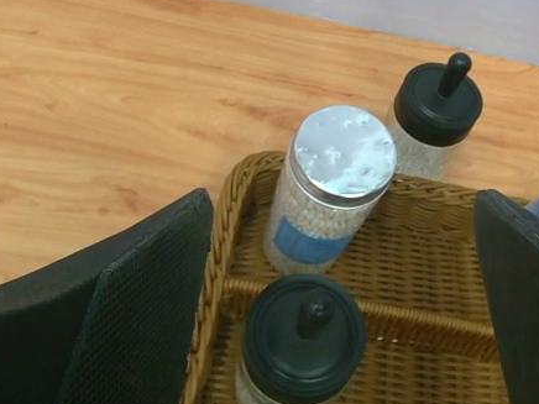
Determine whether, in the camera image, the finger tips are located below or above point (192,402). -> Above
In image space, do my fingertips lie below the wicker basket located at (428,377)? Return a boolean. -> False
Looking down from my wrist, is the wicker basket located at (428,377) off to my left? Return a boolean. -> False
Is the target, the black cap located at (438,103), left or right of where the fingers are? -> Right
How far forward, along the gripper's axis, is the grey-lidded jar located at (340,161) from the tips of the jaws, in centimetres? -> 8.5 cm
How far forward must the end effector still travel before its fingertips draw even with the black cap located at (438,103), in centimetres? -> 18.1 cm
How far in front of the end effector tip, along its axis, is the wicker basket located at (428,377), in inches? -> 1.0 in
